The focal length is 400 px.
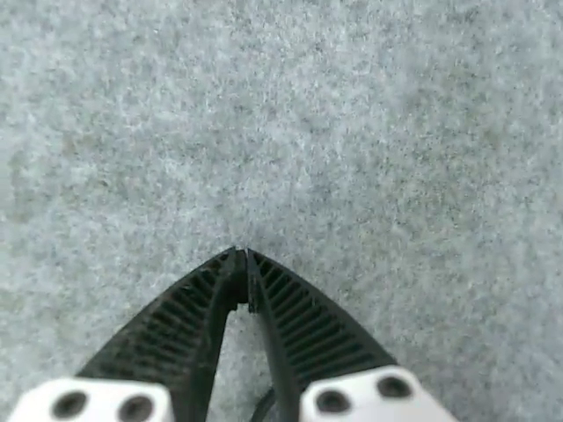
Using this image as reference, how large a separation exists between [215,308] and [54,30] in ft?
0.350

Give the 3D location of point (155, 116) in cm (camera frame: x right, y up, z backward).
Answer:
(-4.0, 2.9, -13.2)

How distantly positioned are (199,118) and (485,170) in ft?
0.324

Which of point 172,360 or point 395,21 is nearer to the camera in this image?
point 172,360

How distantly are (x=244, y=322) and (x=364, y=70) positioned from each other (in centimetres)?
9.3

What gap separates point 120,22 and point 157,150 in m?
0.045

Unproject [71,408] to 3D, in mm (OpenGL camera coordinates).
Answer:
(-37, -37, -72)

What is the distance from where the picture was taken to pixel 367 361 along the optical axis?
0.086m

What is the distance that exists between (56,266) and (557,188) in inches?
6.68

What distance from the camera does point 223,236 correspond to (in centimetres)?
13.1

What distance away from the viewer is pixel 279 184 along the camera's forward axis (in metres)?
0.133

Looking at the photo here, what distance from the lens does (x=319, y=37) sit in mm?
137

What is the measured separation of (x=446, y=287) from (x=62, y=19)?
0.510ft

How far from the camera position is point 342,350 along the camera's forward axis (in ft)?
0.290

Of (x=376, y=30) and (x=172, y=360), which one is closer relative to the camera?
(x=172, y=360)

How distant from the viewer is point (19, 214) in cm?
12.8

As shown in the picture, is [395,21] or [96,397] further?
[395,21]

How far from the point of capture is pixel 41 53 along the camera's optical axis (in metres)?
0.131

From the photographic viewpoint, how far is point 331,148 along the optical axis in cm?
13.5

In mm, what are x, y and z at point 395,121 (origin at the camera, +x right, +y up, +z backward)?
(41, 29, -137)

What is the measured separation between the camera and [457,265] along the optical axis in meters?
0.135
